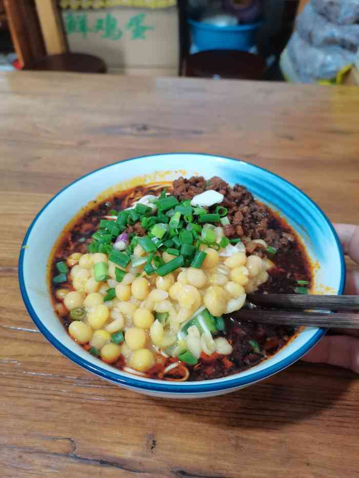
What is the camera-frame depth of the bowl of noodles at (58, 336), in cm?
23.3
